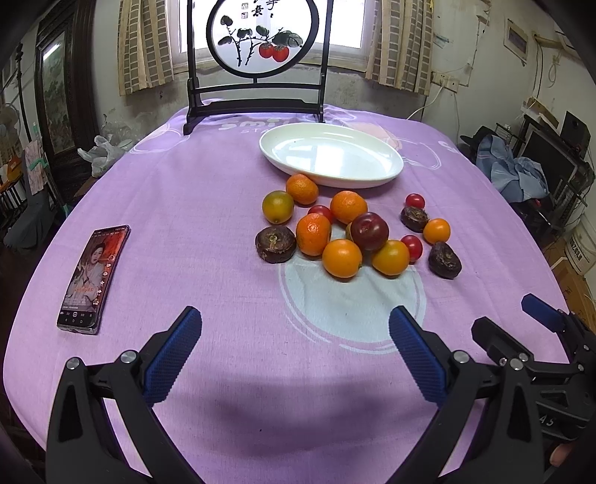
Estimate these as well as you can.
From the camera's point of view, is the wrinkled dark brown fruit at [276, 242] or the white plate at [340, 157] farther away? Answer: the white plate
What's the minimum gripper opening that fits around the wrinkled dark brown fruit at [276, 242], in cm? Answer: about 4.1cm
I'd like the distance from the camera to the smartphone at [104, 249]. Use cm. Answer: about 21.8cm
